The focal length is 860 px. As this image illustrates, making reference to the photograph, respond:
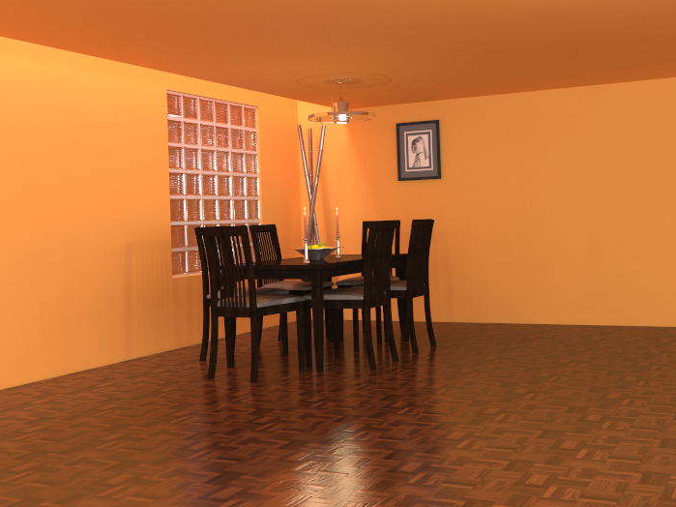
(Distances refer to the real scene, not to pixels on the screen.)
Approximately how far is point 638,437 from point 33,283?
323cm

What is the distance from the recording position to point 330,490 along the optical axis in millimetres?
2619

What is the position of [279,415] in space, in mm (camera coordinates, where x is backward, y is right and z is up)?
(-3655, -245, -677)

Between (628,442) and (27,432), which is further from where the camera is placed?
(27,432)

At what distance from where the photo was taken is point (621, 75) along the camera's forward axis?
5.60 m

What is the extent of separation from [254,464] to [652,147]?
406cm

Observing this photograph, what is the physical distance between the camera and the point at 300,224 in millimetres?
7180

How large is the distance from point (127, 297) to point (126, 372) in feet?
1.95

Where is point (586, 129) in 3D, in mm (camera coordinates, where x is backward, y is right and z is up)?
(-6028, 1782, 890)

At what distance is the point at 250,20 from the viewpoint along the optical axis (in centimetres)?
381

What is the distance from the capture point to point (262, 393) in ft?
13.6

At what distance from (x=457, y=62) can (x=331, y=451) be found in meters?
2.73

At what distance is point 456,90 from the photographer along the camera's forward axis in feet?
19.9

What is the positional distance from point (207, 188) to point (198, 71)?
48.4 inches

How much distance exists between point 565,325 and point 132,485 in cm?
406

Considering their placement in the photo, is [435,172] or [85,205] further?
[435,172]

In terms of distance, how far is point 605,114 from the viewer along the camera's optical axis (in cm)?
596

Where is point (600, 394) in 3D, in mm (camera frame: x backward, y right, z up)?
(-3777, 1160, -623)

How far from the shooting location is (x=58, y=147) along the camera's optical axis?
4880 millimetres

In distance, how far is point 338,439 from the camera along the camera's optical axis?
3207mm

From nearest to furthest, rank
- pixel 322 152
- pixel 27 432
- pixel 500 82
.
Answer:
pixel 27 432 < pixel 500 82 < pixel 322 152

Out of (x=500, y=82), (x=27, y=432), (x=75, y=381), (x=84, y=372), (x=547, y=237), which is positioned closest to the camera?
(x=27, y=432)

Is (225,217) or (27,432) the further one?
(225,217)
